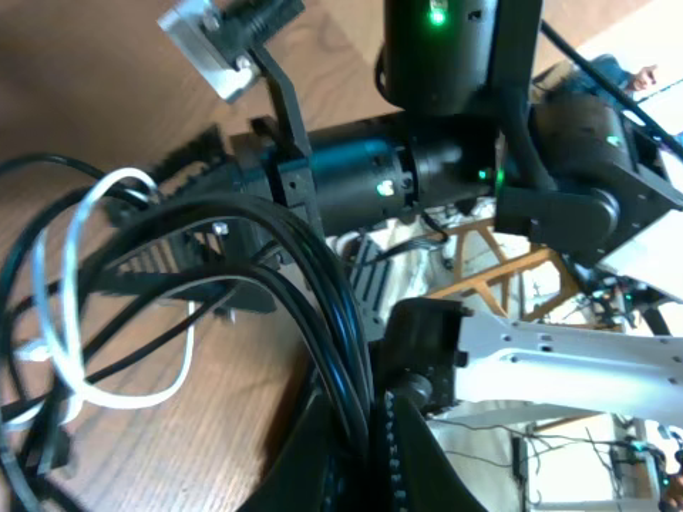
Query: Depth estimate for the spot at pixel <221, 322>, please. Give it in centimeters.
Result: 42.3 centimeters
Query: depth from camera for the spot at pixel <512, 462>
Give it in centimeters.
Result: 232.1 centimeters
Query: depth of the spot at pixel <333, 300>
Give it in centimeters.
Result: 8.8 centimeters
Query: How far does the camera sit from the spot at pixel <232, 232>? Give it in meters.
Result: 0.185 meters
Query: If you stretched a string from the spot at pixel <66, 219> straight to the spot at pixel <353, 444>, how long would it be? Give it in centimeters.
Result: 34.9 centimeters
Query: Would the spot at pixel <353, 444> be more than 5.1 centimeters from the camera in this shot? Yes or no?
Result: Yes
